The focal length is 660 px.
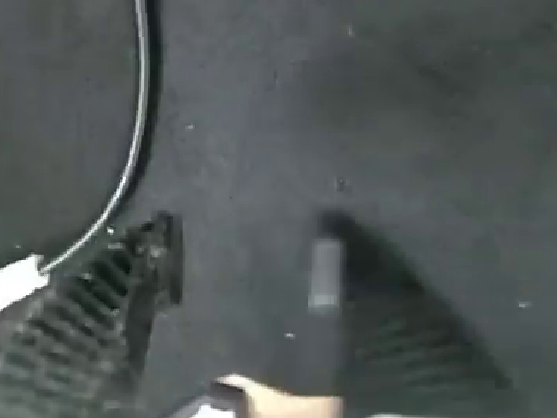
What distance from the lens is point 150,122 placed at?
15.7 centimetres

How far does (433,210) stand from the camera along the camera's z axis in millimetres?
172

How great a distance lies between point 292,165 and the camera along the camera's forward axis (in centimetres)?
16.4

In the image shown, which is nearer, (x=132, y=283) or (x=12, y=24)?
(x=132, y=283)

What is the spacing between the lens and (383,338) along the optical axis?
0.099 metres

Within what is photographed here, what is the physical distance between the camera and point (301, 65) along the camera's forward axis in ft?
0.493

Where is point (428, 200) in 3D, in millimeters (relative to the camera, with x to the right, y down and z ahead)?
(37, -2, 170)

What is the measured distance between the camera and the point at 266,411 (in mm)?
211

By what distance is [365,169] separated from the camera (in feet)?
0.542

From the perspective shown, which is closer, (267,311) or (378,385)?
(378,385)

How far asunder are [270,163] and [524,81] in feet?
0.200

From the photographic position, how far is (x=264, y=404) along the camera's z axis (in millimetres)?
209

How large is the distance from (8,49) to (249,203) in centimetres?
6.9

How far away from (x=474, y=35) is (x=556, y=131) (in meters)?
0.032

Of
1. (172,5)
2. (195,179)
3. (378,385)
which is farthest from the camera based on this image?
(195,179)

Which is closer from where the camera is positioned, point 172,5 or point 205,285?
point 172,5

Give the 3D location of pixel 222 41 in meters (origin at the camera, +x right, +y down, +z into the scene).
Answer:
(-0.013, -0.038, 0.147)

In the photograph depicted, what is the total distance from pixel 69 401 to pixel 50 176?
0.296 ft

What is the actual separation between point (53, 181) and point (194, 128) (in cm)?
4.0

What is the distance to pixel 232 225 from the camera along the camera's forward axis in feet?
0.569

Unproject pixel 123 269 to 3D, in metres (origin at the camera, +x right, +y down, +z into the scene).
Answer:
(-0.027, 0.010, 0.115)

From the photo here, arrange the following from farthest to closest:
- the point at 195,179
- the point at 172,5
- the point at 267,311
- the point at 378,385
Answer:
1. the point at 267,311
2. the point at 195,179
3. the point at 172,5
4. the point at 378,385
